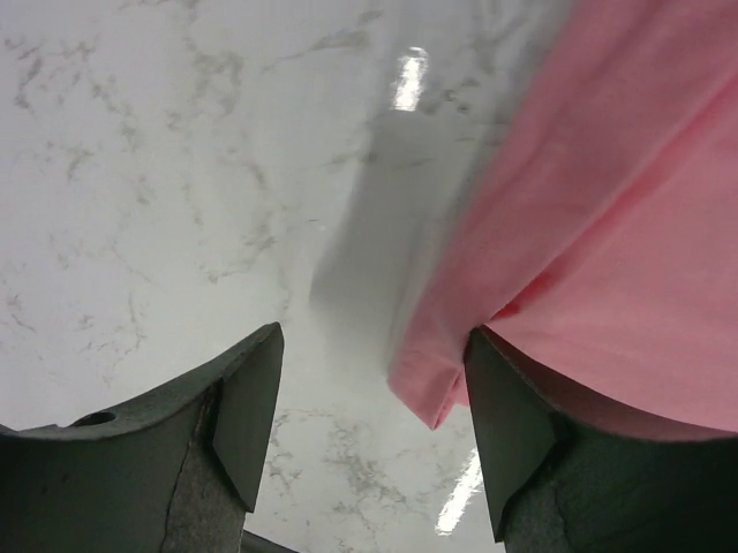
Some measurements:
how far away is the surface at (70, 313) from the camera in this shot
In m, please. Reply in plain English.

The depth is 0.206 metres.

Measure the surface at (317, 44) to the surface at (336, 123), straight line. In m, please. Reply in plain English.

The distance is about 0.023 metres.

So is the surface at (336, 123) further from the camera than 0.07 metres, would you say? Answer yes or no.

yes

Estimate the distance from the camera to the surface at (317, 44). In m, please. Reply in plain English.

Estimated at 0.131 metres.

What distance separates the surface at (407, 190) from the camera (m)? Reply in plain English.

That's 0.143 metres.

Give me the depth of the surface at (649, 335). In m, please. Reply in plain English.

The surface at (649, 335) sits about 0.143 metres away.

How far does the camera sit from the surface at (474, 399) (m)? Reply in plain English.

It's 0.132 metres away.

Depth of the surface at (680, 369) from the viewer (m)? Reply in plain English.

0.145 metres, roughly.

